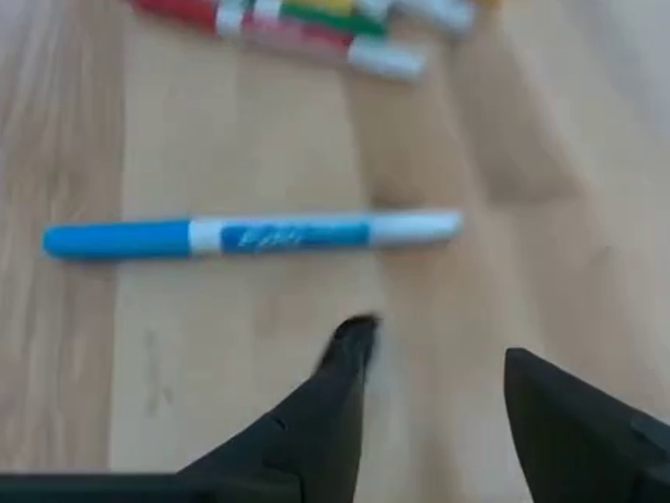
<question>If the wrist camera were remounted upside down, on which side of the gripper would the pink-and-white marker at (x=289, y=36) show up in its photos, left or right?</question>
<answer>right</answer>
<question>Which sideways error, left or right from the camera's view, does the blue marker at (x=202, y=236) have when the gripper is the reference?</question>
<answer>left</answer>
